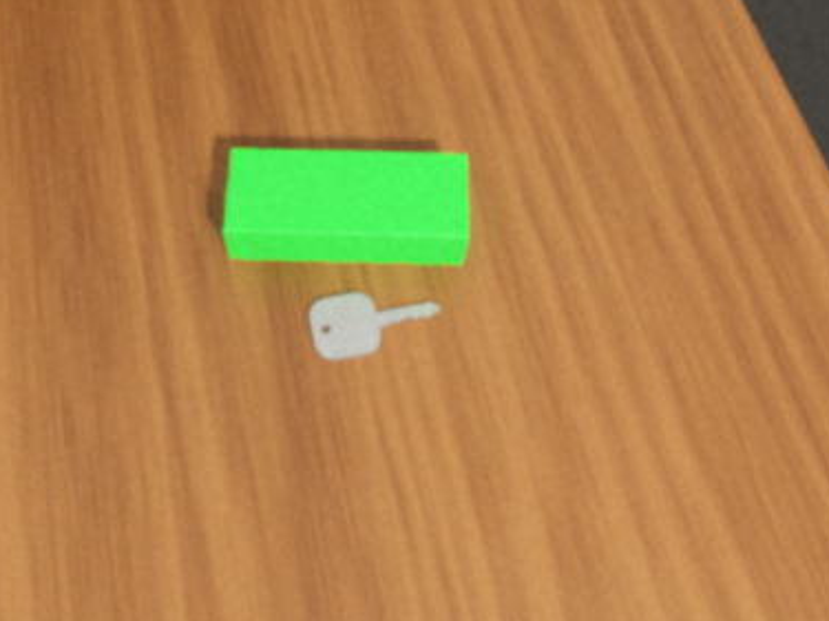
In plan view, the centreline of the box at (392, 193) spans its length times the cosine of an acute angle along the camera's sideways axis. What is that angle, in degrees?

0

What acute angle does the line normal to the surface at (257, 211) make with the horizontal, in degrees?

90

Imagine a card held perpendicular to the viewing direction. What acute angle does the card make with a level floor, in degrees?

24

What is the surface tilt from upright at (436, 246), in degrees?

2

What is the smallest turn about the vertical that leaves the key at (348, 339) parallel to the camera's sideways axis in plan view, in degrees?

13

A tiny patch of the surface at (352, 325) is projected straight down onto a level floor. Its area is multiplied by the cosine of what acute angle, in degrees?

0

